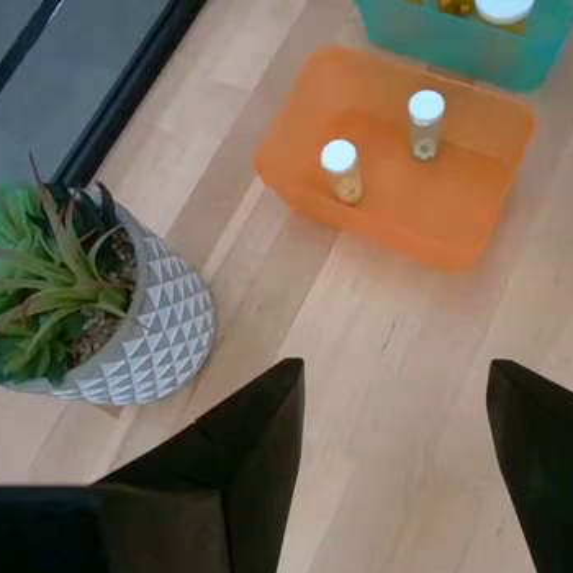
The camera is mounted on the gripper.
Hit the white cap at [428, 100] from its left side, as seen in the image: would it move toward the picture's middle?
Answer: No
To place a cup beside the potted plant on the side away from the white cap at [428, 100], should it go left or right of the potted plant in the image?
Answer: Left
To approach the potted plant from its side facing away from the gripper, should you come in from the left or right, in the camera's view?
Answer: Left
